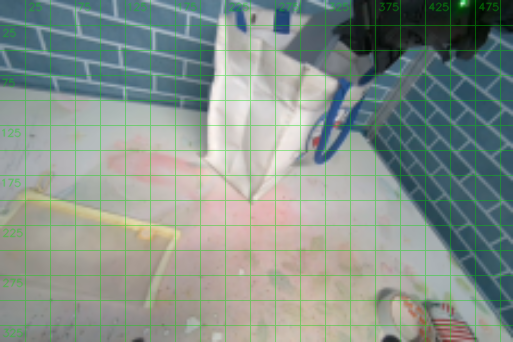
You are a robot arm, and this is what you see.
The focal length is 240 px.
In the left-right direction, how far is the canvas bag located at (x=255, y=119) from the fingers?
left by 15 mm
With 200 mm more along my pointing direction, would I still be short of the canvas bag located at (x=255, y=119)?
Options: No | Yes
Yes
